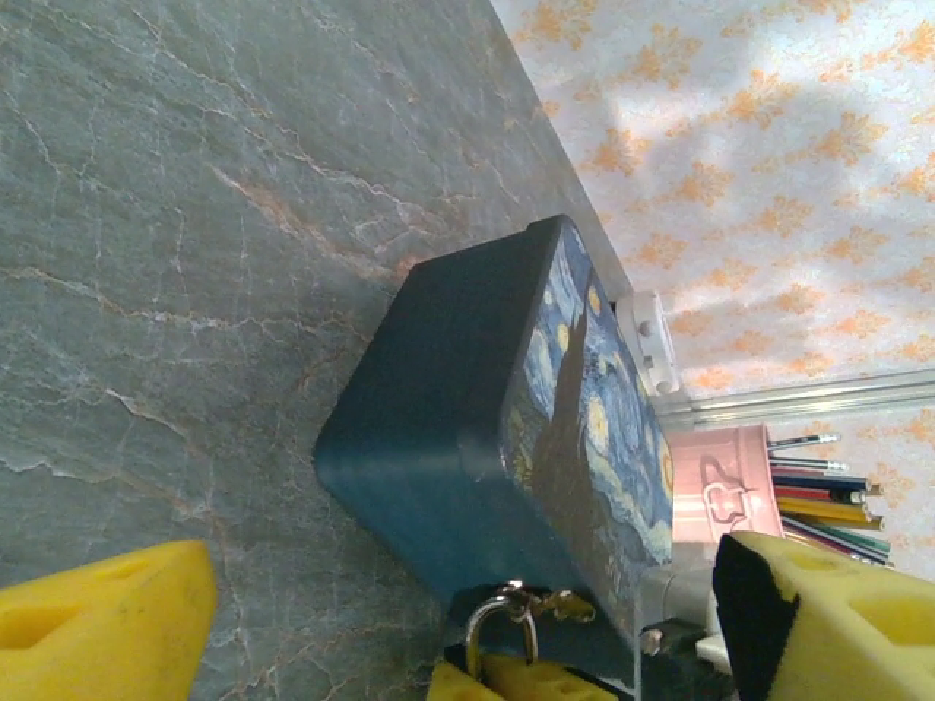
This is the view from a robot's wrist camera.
Q1. Along the direction of approach, how far does the blue tin at 439,424 lie ahead of the tips?
A1. 0.068 m

Q2. Is the gripper pointing at the blue tin at 439,424 tightly enough, meaning within 0.03 m? Yes or no?
A2. yes

